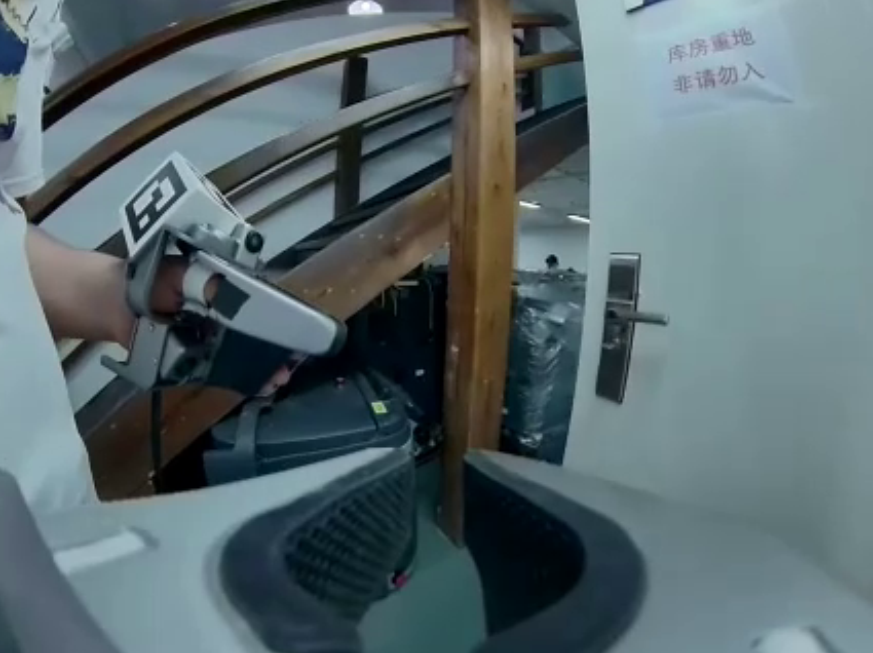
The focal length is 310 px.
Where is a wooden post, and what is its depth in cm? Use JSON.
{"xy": [483, 200], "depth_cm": 85.0}
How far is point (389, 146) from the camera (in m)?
2.011
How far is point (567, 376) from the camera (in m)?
1.366
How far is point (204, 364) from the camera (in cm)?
18.3
